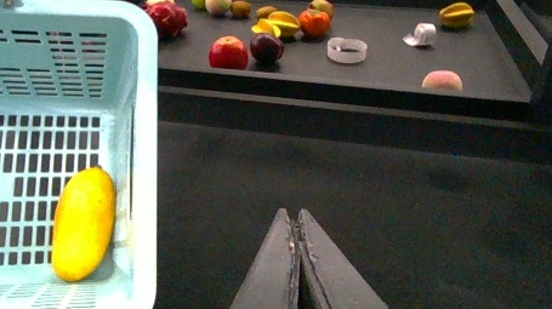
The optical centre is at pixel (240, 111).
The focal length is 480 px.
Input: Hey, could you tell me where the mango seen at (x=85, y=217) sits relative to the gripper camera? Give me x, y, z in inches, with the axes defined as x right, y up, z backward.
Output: -6.5, -4.4, -20.2
